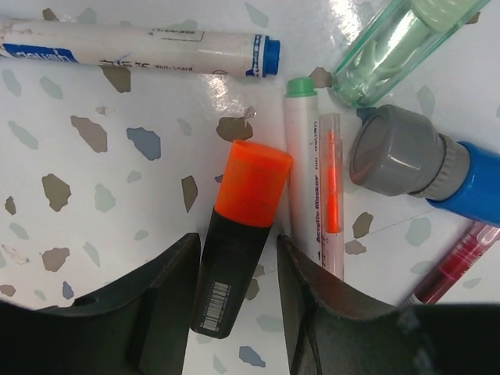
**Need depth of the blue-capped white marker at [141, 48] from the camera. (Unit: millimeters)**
approx. 114 mm

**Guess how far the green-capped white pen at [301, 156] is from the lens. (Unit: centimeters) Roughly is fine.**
approx. 13 cm

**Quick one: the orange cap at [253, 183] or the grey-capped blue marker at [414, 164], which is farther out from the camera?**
the orange cap

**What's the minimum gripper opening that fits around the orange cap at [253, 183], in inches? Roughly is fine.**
approx. 1 in

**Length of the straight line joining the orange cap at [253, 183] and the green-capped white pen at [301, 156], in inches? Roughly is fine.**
approx. 1 in

